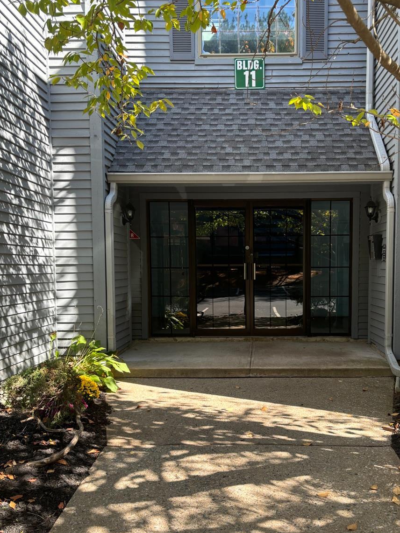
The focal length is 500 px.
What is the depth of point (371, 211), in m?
6.89
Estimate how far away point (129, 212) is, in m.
7.07
